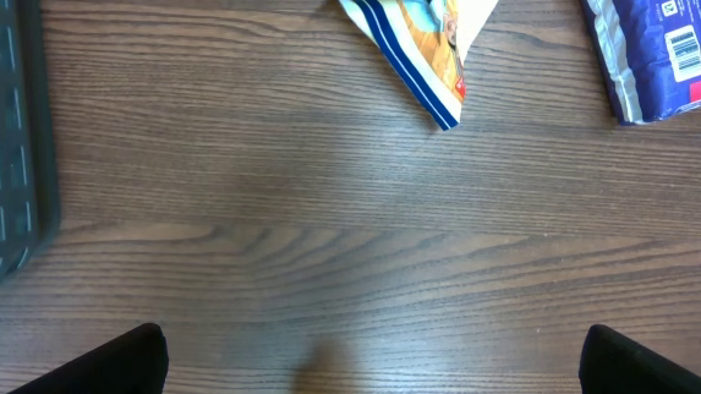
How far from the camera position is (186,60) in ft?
0.995

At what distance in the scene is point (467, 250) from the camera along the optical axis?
319 mm

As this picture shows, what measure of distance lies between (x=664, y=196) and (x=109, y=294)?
46.0cm

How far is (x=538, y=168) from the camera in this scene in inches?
12.25

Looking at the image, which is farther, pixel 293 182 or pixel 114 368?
pixel 293 182

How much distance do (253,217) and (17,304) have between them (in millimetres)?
204

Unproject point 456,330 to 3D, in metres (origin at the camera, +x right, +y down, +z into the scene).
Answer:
(0.090, 0.113, 0.327)

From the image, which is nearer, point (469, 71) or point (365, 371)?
point (469, 71)

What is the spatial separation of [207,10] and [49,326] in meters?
0.281

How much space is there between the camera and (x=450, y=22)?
0.807ft

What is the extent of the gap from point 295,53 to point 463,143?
145 millimetres

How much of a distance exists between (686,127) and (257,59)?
1.127ft

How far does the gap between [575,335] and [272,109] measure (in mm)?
314

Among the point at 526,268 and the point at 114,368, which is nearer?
the point at 114,368

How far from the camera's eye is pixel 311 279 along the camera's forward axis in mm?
322

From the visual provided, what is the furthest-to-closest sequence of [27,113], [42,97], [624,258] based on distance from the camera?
[624,258]
[42,97]
[27,113]

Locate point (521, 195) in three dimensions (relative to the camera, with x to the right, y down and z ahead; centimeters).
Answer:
(13.8, -0.1, 31.4)

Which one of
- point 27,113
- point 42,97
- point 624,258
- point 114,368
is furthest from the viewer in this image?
point 624,258

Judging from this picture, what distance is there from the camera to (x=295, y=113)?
0.307 meters

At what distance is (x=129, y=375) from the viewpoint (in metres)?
0.077

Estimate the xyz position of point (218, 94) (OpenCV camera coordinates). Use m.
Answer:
(-0.099, -0.077, 0.306)

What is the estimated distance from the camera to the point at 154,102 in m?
0.307

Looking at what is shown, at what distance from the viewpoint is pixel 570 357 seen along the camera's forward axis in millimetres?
330
